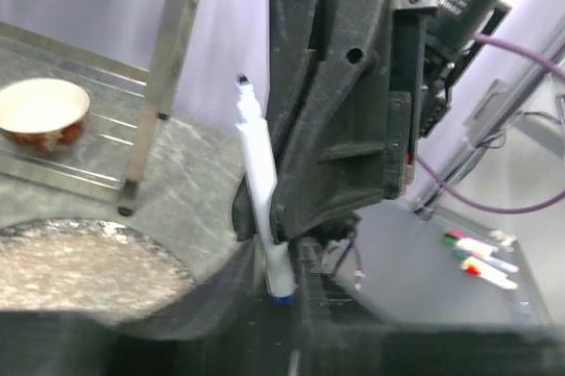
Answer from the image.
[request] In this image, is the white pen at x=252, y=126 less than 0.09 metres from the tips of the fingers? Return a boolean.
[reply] true
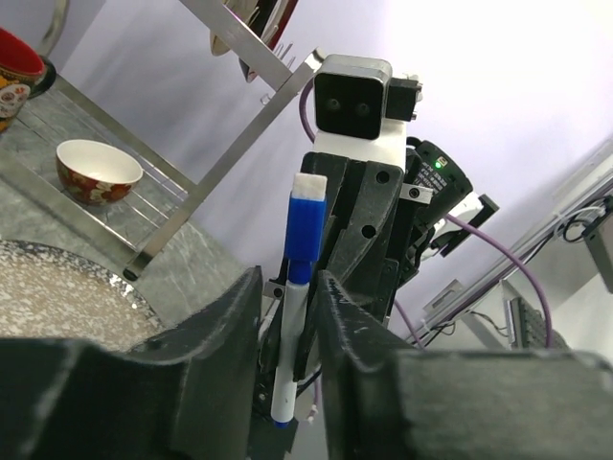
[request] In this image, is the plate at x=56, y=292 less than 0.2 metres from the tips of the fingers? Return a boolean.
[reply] false
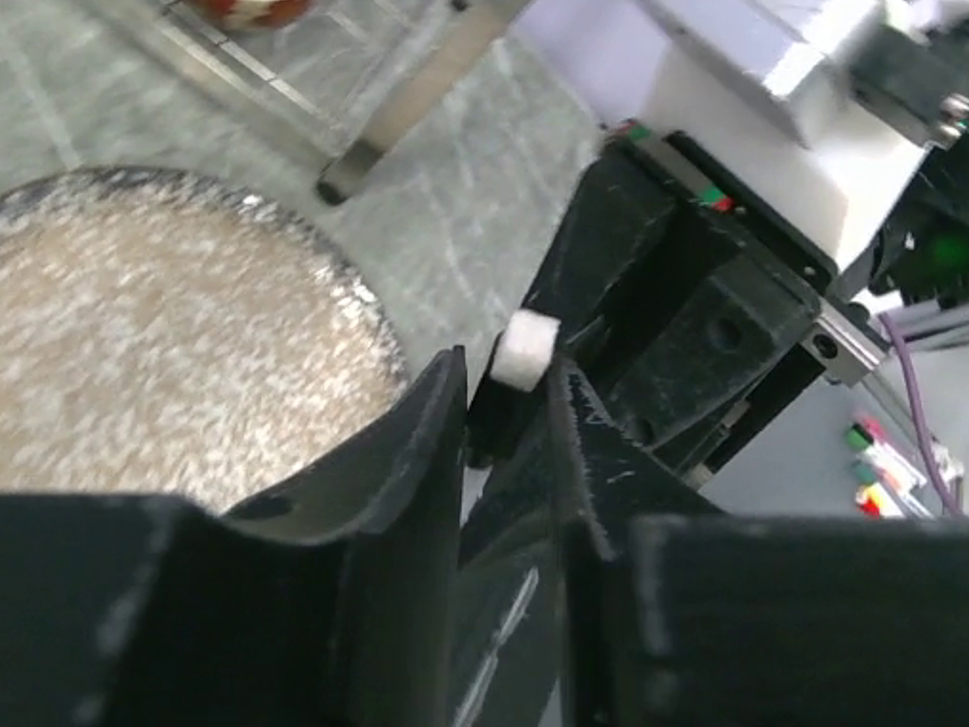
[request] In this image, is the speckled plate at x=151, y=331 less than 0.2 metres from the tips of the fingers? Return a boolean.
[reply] false
